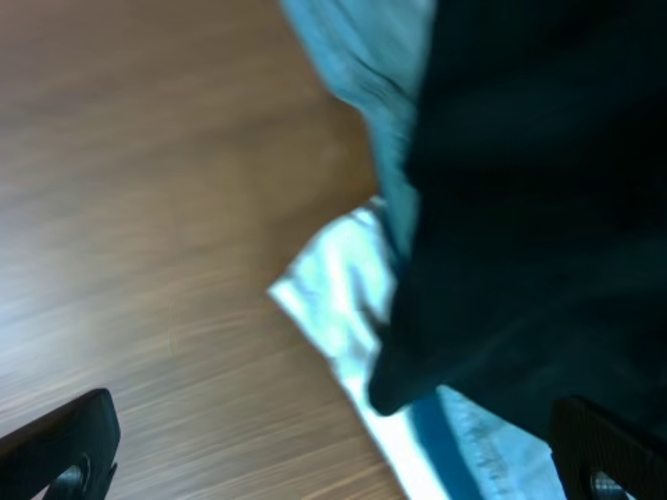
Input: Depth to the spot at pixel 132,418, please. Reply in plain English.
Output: The camera sees the spot at pixel 132,418 at a depth of 27.0 cm.
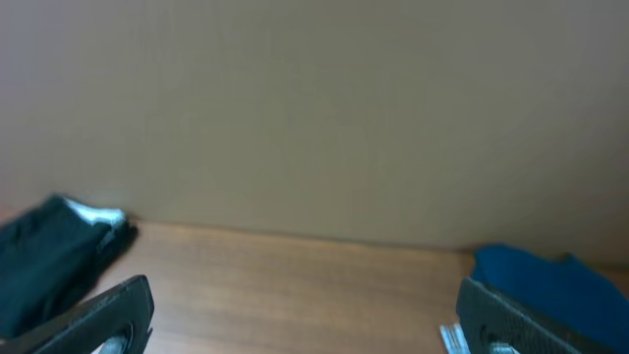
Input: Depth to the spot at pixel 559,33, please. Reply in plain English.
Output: The camera sees the spot at pixel 559,33 at a depth of 35.4 cm.
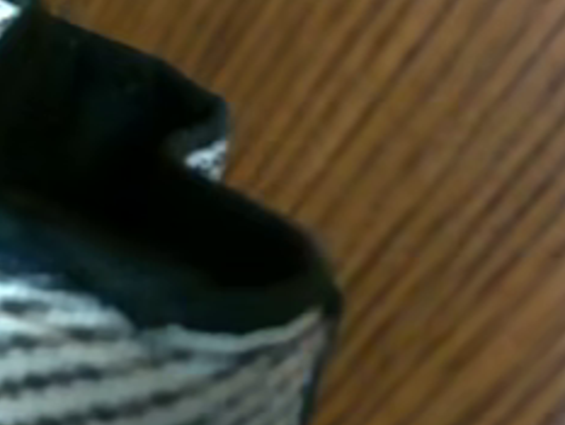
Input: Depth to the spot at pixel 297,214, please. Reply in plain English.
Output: The camera sees the spot at pixel 297,214 at a depth of 8.9 cm.
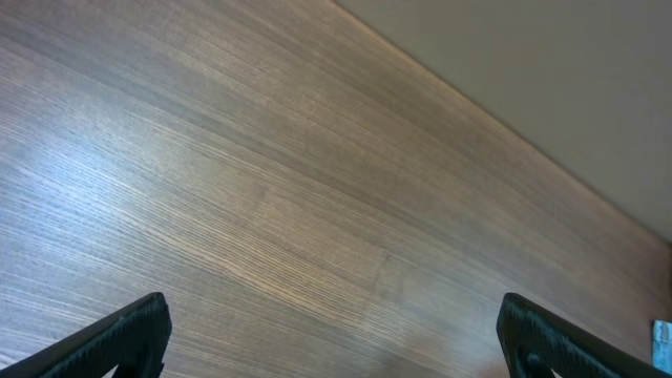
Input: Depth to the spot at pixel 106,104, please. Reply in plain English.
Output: The camera sees the spot at pixel 106,104 at a depth of 33.3 cm.
